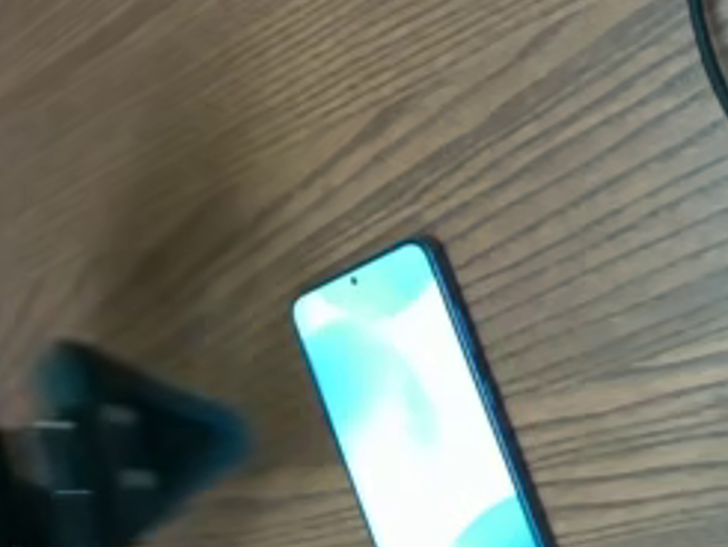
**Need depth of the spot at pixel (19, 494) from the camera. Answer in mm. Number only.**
304

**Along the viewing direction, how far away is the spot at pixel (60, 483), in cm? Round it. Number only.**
30

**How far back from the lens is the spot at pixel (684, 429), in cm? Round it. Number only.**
31

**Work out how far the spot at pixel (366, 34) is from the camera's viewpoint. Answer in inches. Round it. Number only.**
15

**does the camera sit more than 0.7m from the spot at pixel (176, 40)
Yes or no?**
No.

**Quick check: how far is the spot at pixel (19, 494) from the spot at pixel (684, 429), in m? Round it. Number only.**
0.20

